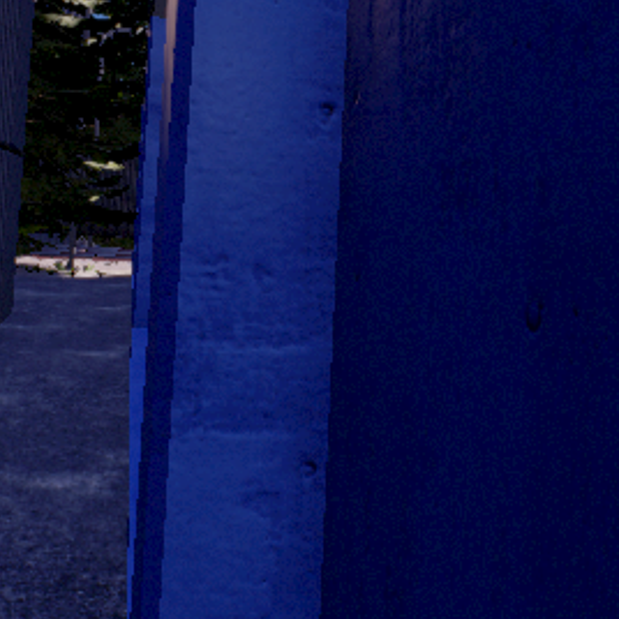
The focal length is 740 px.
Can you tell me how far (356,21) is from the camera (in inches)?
78.1

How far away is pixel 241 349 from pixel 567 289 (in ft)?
4.02

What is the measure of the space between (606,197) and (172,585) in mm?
1685

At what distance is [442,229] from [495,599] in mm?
621

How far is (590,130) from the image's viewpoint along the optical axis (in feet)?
3.20

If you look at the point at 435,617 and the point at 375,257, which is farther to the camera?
the point at 375,257

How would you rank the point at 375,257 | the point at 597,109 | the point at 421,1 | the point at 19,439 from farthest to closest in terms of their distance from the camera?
the point at 19,439 > the point at 375,257 > the point at 421,1 > the point at 597,109

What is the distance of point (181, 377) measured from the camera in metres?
2.10

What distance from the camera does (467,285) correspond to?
134 centimetres

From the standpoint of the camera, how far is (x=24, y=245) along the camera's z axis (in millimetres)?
18573

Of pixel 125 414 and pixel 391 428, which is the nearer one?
pixel 391 428

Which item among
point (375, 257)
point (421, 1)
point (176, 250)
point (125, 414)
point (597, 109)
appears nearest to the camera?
point (597, 109)

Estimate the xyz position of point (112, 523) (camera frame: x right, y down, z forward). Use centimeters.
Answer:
(-119, 123, 467)

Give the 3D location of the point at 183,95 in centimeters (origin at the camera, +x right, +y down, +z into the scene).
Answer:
(-36, -61, 201)

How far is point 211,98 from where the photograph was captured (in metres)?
2.02

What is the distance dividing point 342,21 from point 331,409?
1.13 meters

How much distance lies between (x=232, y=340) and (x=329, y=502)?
52 cm

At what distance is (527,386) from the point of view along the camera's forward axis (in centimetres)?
115

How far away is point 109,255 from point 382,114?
23.7m

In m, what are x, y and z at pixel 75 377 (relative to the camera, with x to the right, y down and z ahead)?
(-2.62, 0.70, 8.36)

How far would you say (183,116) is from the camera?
2.02 m

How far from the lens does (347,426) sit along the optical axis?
204 centimetres

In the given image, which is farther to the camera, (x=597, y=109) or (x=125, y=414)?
(x=125, y=414)
